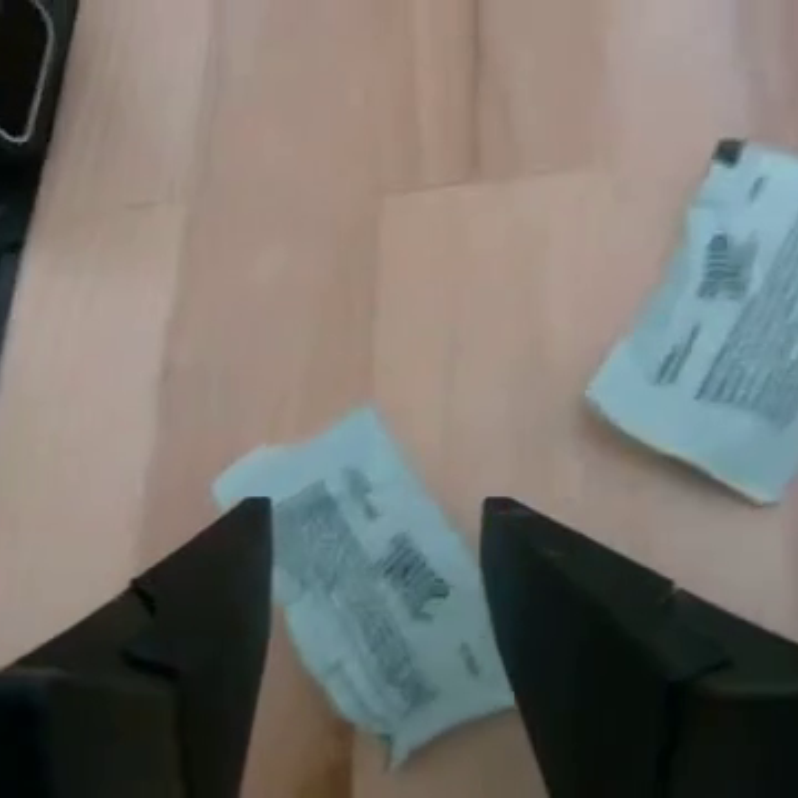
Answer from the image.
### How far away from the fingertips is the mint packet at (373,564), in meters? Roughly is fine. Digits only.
0.02

